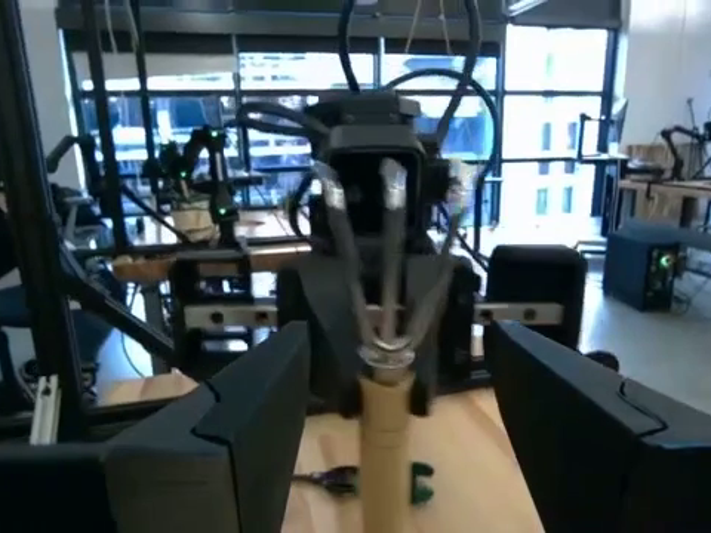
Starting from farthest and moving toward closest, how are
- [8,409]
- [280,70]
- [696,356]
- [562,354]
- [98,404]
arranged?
[280,70], [696,356], [8,409], [98,404], [562,354]

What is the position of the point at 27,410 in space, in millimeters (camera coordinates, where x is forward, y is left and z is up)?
(2179, 1474, -650)

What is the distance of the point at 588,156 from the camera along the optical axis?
451.8 cm

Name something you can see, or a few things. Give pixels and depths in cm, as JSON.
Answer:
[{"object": "fork", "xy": [385, 422], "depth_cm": 14.2}]

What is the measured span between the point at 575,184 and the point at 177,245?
442.9 cm

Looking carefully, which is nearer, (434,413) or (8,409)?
(434,413)

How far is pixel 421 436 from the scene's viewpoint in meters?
0.624

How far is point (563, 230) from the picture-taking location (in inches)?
191.13

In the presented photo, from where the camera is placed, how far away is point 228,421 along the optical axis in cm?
6.5

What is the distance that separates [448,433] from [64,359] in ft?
1.584

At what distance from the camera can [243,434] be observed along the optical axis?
0.066 metres

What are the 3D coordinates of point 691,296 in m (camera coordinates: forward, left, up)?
(3.274, -2.319, -0.211)

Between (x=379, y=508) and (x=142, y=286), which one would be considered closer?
(x=379, y=508)

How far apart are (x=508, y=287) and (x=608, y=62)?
5553 mm

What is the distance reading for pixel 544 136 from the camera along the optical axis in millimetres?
4959

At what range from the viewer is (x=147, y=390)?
0.737 meters

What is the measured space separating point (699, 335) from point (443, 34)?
137.26 inches

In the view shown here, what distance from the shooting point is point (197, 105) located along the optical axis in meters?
4.311
